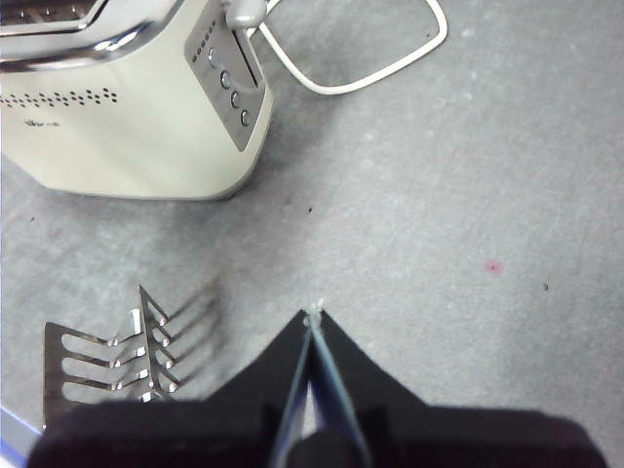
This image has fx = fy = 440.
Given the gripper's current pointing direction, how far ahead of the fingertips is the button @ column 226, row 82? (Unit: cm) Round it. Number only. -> 26
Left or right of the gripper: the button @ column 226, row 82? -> left
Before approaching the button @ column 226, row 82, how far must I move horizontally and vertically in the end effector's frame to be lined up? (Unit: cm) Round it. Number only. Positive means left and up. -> (7, 6)
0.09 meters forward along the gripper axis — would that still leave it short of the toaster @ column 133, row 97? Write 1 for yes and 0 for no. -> 1
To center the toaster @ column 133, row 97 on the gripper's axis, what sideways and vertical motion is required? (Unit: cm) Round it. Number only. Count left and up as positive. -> (13, 5)
